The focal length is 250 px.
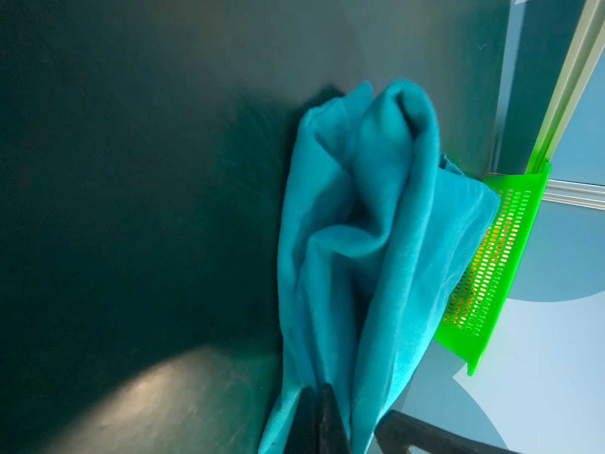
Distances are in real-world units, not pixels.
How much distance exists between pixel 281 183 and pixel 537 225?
0.73m

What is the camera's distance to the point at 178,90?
0.207ft

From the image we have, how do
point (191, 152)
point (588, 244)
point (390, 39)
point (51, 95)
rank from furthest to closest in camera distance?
point (588, 244)
point (390, 39)
point (191, 152)
point (51, 95)

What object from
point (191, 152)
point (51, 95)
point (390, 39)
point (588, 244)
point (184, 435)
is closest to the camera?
point (51, 95)

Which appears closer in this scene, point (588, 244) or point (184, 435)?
point (184, 435)

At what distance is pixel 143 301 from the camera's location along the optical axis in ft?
0.23

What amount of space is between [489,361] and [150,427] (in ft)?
2.30

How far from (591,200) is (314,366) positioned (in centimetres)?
75.9

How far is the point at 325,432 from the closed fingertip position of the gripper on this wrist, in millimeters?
26

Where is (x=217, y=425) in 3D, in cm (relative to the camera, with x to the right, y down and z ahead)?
(-3.5, 7.7, 10.5)

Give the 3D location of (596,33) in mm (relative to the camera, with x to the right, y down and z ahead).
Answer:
(318, -195, 261)

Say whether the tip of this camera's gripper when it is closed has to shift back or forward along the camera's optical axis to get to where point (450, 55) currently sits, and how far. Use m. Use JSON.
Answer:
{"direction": "forward", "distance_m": 0.098}

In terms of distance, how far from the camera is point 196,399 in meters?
0.09

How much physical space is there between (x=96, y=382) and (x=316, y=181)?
81 mm

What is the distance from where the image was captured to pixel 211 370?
0.10m

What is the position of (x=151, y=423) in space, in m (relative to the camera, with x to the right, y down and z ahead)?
(-0.048, 0.058, 0.082)

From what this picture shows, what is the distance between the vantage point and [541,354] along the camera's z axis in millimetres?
504

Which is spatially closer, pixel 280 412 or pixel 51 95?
pixel 51 95

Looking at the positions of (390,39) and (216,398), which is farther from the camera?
(390,39)

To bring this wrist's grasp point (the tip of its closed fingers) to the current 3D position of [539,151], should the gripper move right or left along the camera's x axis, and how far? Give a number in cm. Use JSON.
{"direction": "right", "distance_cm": 39.9}

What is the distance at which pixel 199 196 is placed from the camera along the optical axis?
0.243 feet

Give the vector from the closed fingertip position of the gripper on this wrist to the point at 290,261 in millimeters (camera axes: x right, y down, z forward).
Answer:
(-9, -41, 6)

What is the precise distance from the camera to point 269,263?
4.03 inches

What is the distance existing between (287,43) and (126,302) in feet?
0.27

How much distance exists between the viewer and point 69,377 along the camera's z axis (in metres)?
0.06

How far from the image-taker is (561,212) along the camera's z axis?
548 millimetres

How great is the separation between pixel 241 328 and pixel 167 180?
6.0cm
